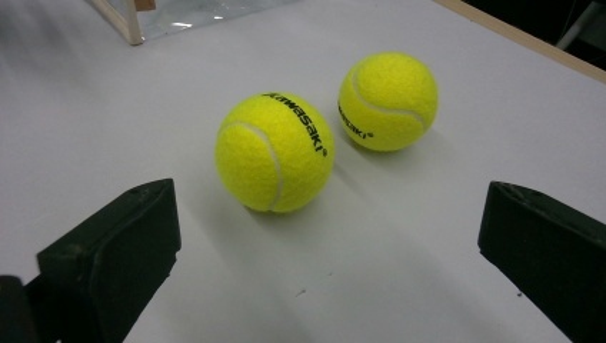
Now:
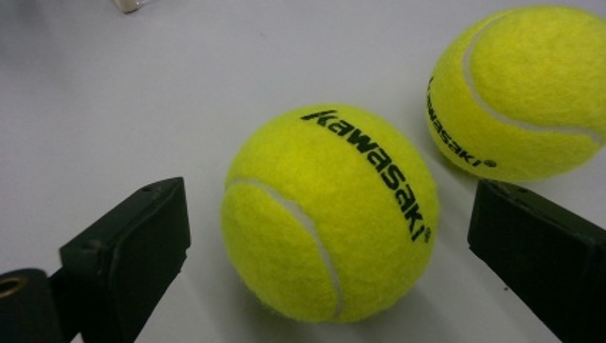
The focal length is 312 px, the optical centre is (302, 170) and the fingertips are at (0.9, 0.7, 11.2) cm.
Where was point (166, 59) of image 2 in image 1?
[164, 77]
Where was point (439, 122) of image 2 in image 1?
[343, 113]
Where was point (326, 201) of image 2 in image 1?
[273, 126]
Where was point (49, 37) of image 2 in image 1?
[74, 59]
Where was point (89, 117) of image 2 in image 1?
[107, 113]
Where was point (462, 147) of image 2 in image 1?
[355, 126]
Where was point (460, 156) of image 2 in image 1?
[356, 133]
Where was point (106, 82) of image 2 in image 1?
[119, 90]
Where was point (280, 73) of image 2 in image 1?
[246, 88]
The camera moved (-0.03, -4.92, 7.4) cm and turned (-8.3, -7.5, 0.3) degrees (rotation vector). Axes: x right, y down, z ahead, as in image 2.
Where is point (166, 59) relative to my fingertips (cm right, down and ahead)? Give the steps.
Match in image 1: (164, 77)
Lens distortion: small
Corrected for the turn = (164, 77) rotated by (8.3, 7.5, -0.3) degrees = (204, 32)
Disparity in x = 204 − 166 = 38 px
Pixels from centre = 204 − 302 = -98 px
Depth = (focal length × move right − pixels from centre × move ahead) / disparity = (312 × (-0.03) − (-98) × 7.4) / 38 = (-9.36 − (-725.2)) / 38 = 715.84 / 38 = 18.8 cm
Right of the camera ≈ -8.3 cm
Down from the camera ≈ -6.8 cm
From the fingertips = (right, down, depth) − fingertips = (-8.3, -6.8, 18.8) − (0.9, 0.7, 11.2) = (-9.2, -7.5, 7.6) cm
Between the fingers? no
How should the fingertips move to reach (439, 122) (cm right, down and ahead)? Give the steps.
Match in image 1: (343, 113)
Lens distortion: small
Corrected for the turn = (343, 113) rotated by (8.3, 7.5, -0.3) degrees = (388, 62)
Disparity in y = 62 − 122 = -60 px
Pixels from centre = 62 − 170 = -108 px
Depth = (focal length × move down − pixels from centre × move ahead) / disparity = (312 × (-4.92) − (-108) × 7.4) / (-60) = (-1535.04 − (-799.2)) / (-60) = -735.84 / (-60) = 12.3 cm
Right of the camera = (x − centre x) × depth / focal length = (439 − 302) × 12.3 / 312 = 5.4 cm
Down from the camera = (y − centre y) × depth / focal length = (122 − 170) × 12.3 / 312 = -1.9 cm
From the fingertips = (right, down, depth) − fingertips = (5.4, -1.9, 12.3) − (0.9, 0.7, 11.2) = (4.5, -2.6, 1.1) cm
Between the fingers? no
